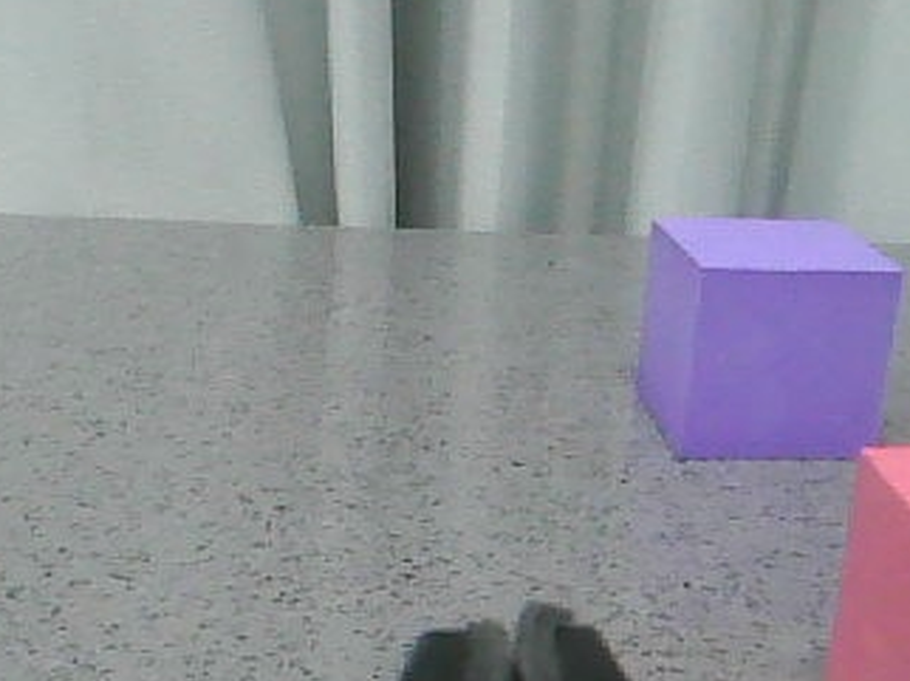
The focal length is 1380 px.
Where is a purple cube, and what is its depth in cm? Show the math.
Pixel: (770, 317)
Endpoints: (643, 335), (892, 343)
Apparent span = sqrt((892 - 643)**2 + (343 - 335)**2) = 249 px
Actual span ~ 7.9 cm
Distance = focal length * actual span / apparent span = 1380 * 7.9 / 249 = 43.8 cm
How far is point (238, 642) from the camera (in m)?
0.303
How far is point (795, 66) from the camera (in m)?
0.690
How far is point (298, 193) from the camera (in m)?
0.665
